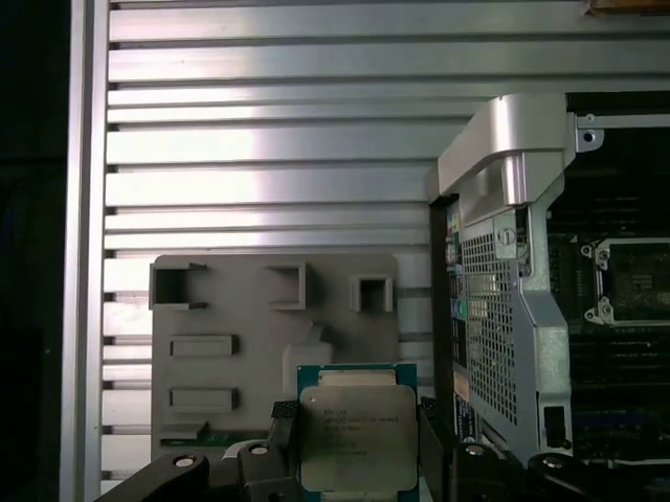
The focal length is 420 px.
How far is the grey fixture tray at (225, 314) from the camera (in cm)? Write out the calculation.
True span ≈ 22.0 cm
Edges: (152, 355), (399, 351)
Span in pixels = √((399 - 152)² + (355 - 351)²) = 247 px
Distance from the camera = focal length · true span / span in pixels = 420 · 22.0 / 247 = 37.4 cm
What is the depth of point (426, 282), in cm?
37.6
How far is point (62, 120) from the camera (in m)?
1.23
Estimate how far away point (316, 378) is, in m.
0.15
